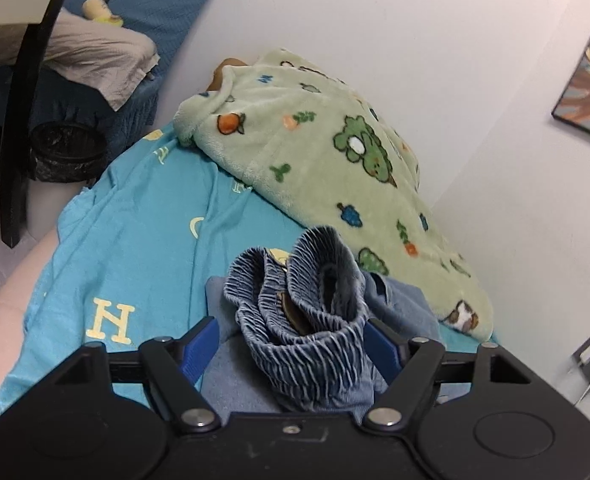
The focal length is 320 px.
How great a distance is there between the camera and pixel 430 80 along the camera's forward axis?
1.02 metres

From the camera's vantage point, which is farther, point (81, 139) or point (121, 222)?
point (81, 139)

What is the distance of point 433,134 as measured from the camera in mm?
1145

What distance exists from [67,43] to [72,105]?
0.566 ft

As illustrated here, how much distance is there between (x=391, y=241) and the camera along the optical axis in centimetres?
61.0

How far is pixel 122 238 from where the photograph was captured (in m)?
0.31

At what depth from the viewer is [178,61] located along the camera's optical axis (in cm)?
94.1

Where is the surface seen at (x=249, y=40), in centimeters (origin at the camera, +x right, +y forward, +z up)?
(-15.4, 92.7, 69.3)

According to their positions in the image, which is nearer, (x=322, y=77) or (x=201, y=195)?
(x=201, y=195)

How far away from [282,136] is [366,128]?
23.4 cm

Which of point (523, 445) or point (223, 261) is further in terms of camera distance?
point (223, 261)

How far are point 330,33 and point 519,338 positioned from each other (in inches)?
45.15

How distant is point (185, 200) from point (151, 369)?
0.39 meters

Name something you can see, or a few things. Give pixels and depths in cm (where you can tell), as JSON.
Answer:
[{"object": "green cartoon blanket", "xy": [327, 150], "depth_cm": 60.8}, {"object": "blue chair", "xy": [149, 9], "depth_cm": 74.6}, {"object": "ribbed elastic waistband", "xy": [306, 320]}, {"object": "turquoise sheet", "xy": [136, 256], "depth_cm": 30.1}, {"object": "folded grey-blue garment", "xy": [234, 379], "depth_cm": 21.7}, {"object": "dark table leg", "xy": [17, 129]}]

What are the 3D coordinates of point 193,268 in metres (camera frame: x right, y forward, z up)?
(-0.111, 0.332, -0.031)

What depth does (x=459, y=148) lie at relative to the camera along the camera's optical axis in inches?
46.34

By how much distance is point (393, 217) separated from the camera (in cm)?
64.0

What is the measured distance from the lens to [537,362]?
61.2 centimetres
